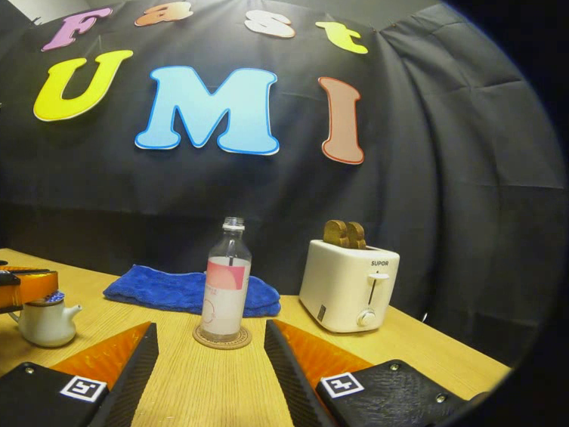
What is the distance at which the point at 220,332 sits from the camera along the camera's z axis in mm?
281

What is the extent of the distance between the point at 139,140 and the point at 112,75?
28.6cm

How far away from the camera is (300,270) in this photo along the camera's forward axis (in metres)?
0.589

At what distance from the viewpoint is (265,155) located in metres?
0.566

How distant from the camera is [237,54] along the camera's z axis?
56.3cm

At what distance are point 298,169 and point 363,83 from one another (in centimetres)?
46.8

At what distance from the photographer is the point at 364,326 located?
35.6 cm

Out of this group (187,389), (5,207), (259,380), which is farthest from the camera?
(5,207)

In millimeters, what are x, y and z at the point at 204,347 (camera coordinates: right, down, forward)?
(-94, 207, 264)

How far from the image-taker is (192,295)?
1.314 ft

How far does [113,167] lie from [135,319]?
410 millimetres

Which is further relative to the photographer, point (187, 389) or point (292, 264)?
point (292, 264)

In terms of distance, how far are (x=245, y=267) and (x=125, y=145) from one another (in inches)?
18.04

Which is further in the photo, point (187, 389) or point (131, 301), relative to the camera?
point (131, 301)

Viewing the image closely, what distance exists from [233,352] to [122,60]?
86.9cm

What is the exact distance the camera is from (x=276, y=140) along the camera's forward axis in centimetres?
57.7

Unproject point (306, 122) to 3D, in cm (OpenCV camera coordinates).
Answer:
(7.4, -27.4, 60.5)

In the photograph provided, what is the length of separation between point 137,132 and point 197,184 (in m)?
0.220

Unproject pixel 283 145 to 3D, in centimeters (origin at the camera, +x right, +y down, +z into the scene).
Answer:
(0.6, -19.1, 58.2)

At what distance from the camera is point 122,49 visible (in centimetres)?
45.6

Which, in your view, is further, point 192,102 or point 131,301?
point 192,102

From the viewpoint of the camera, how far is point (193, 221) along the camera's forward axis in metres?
0.516

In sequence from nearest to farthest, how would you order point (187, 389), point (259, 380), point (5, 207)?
1. point (187, 389)
2. point (259, 380)
3. point (5, 207)
